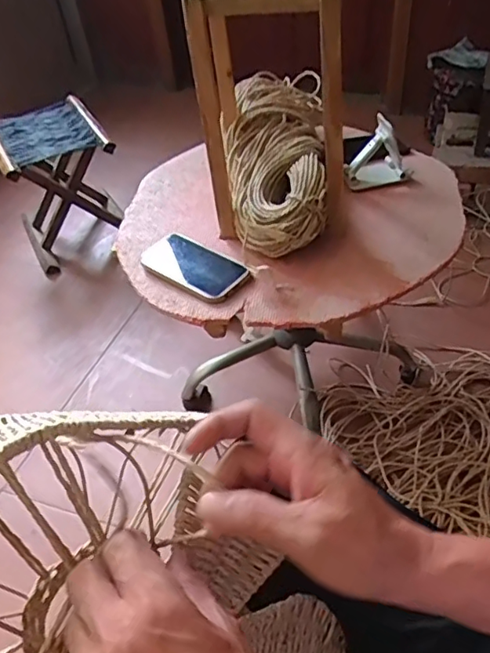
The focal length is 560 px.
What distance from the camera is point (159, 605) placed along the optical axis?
10.96 inches

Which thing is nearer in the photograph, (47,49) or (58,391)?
(58,391)

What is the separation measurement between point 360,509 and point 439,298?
106.8 cm

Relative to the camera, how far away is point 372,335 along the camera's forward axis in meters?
1.136

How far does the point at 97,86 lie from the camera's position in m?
2.120

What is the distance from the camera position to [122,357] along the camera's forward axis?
1.243 metres

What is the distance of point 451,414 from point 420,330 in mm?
261

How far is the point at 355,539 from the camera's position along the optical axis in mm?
295

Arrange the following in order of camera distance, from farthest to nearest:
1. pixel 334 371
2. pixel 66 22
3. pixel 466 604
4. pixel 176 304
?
pixel 66 22 > pixel 334 371 > pixel 176 304 > pixel 466 604

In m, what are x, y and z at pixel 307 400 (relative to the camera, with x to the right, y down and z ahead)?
(0.115, 0.136, 0.996)

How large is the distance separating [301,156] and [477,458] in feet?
1.987

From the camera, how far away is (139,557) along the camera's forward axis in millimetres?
303

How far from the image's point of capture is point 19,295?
1425 millimetres

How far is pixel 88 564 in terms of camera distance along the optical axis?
315 mm

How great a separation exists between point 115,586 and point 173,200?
74.5cm

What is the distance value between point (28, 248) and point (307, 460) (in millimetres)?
1394

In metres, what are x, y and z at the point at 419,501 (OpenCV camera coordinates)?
(0.296, 0.298, 0.910)

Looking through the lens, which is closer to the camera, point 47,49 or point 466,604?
point 466,604

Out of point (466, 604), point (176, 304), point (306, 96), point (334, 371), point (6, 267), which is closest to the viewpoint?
point (466, 604)

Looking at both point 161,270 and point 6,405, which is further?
point 6,405

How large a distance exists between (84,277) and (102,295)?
109 millimetres

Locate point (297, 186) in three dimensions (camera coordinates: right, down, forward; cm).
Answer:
(7.4, -19.2, 77.9)

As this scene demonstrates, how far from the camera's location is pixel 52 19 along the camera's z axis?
196.0 cm
